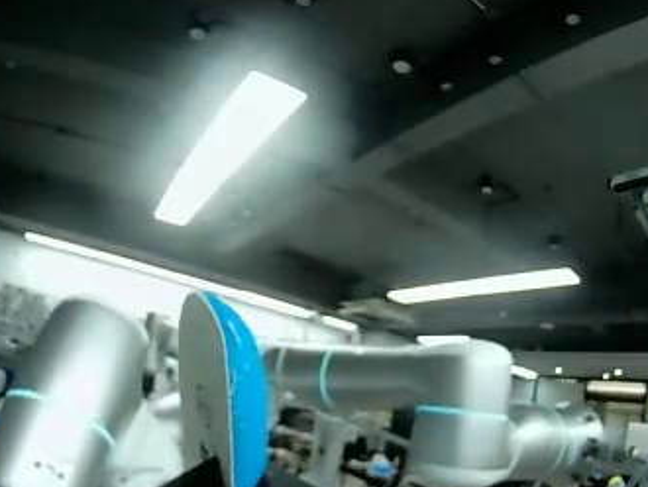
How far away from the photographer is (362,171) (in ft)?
9.40

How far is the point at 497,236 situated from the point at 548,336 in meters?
2.44

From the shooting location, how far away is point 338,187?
10.320ft

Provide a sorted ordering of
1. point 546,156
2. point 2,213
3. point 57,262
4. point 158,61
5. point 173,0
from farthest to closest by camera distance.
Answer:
point 57,262
point 2,213
point 546,156
point 158,61
point 173,0

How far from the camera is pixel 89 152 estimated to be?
3.24m

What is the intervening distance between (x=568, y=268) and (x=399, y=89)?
83.22 inches

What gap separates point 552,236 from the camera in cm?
344.2

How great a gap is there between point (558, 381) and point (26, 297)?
6.97 metres

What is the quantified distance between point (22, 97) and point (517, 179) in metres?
3.84

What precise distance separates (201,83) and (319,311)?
3.34m

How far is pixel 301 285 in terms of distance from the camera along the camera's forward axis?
5.12 meters

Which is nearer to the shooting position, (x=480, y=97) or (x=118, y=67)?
(x=480, y=97)

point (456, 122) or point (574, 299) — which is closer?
point (456, 122)

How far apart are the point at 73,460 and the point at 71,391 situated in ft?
0.16

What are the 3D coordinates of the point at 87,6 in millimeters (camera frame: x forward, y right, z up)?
(1871, -1259, 1479)

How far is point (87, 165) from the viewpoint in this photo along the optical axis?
135.16 inches

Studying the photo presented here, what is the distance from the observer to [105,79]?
2447 millimetres

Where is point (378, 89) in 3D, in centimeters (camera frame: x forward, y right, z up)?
(244.2, 36.2, 95.3)

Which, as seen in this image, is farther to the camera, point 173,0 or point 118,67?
point 118,67

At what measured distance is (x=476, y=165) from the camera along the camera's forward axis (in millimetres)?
2883

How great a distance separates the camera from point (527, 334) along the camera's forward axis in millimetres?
5292

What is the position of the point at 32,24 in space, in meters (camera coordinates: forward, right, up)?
(1.904, -1.708, 1.523)

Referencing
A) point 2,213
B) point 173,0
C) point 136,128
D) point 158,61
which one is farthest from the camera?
point 2,213
